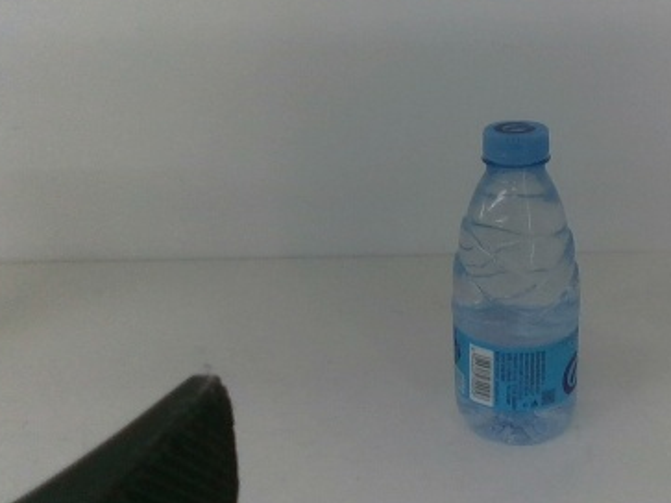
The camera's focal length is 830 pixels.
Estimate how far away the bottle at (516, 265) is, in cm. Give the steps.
Real size ~ 16.0 cm
Endpoints: (516, 122), (516, 442)
Apparent size = 442 - 122 = 320 px
Depth = focal length * real size / apparent size = 830 * 16.0 / 320 = 41.5 cm
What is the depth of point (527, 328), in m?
0.40
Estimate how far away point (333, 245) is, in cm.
64.4
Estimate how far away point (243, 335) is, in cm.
53.9
